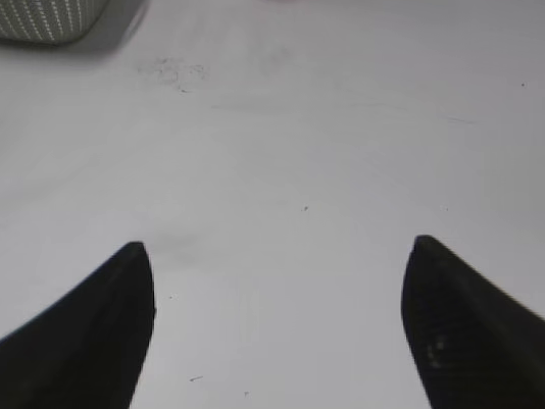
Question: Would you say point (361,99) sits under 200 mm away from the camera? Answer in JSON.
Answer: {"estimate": false}

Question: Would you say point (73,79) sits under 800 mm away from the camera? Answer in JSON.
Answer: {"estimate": true}

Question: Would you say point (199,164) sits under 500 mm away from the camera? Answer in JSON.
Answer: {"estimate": true}

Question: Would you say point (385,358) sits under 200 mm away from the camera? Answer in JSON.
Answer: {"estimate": false}

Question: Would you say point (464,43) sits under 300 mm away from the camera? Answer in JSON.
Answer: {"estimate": false}

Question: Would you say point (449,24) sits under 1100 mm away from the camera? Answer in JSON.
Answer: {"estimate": true}

